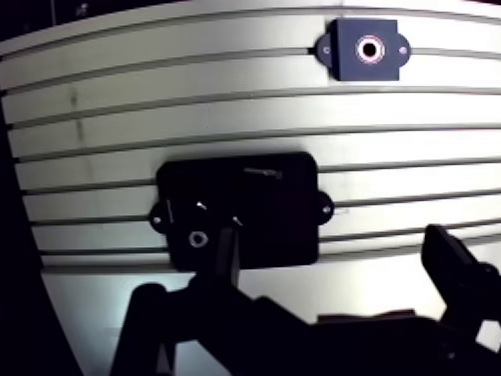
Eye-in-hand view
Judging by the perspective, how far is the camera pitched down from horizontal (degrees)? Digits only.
71

